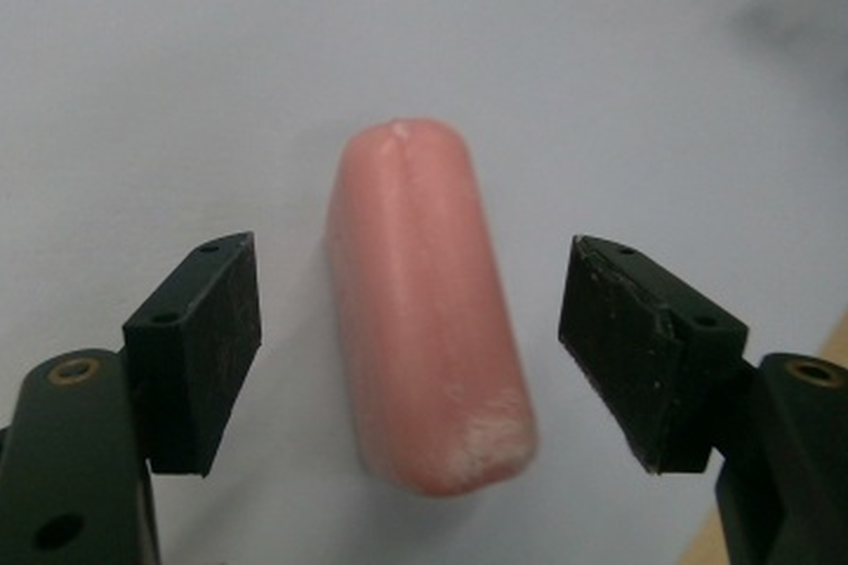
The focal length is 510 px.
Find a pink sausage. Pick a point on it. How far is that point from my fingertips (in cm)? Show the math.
Where the fingertips would meet: pixel (402, 260), depth ≈ 10.8 cm
Pink sausage: pixel (439, 394), depth ≈ 9.3 cm
Forward = object depth - fingertip depth = 9.3 - 10.8 = -1.5 cm
Right of the fingertips ≈ 0.6 cm
Down from the fingertips ≈ 2.5 cm
Straight-line distance = √(forward² + right² + down²) = √((-1.5)² + 0.6² + 2.5²) = 3.0 cm
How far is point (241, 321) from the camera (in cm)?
9.8
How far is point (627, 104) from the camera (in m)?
0.189
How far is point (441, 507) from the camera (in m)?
0.139
